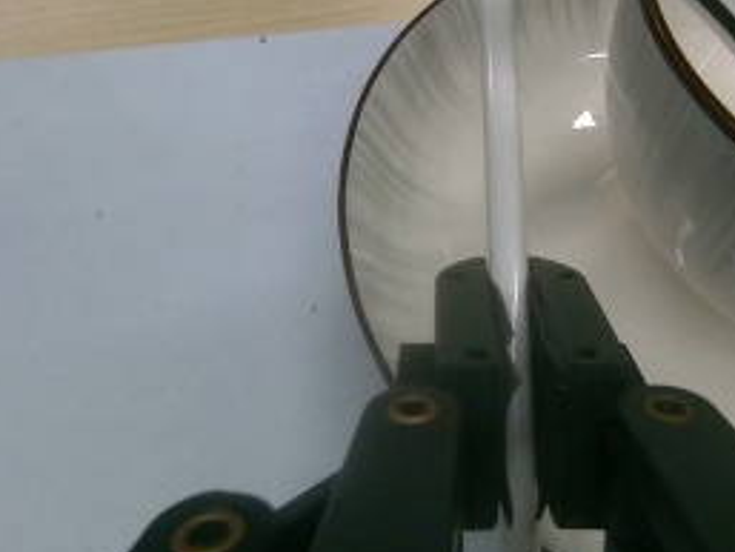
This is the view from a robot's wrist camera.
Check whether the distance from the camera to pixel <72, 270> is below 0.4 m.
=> yep
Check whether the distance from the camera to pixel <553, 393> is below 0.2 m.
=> yep
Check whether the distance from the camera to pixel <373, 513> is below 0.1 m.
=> yep
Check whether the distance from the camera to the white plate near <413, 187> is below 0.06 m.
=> nope
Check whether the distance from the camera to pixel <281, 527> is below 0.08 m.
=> yep
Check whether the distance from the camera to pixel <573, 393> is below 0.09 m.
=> yep
